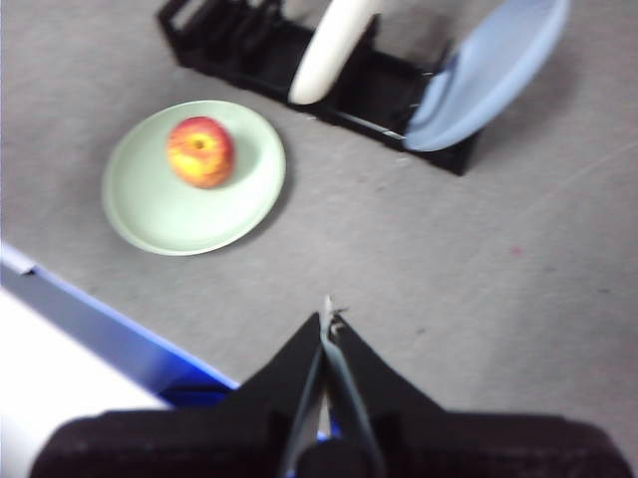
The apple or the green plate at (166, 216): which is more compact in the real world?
the apple

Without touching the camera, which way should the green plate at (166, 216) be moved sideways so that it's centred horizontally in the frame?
right

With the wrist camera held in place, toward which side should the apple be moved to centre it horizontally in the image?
right

